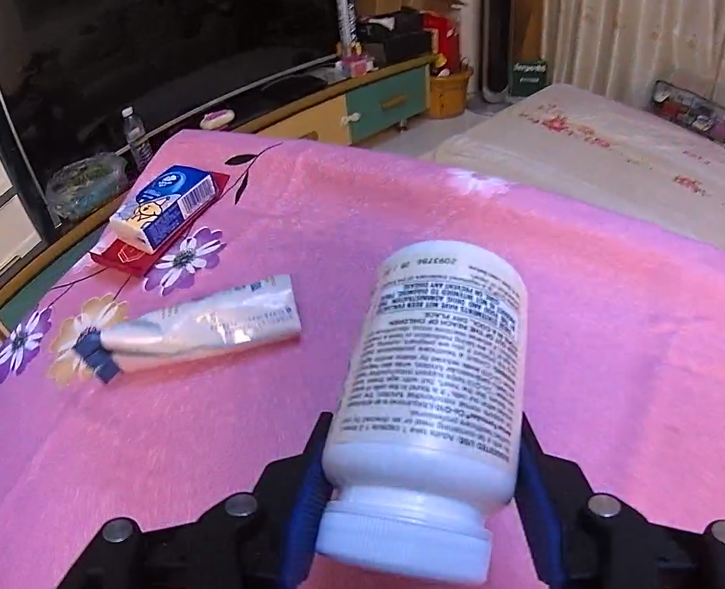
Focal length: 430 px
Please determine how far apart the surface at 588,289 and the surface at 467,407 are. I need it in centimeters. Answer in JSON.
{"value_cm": 15.1}

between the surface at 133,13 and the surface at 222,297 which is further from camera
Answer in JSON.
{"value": "surface at 133,13"}

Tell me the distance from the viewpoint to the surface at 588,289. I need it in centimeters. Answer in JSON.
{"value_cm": 20.5}

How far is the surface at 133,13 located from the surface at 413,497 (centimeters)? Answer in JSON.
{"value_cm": 165.7}

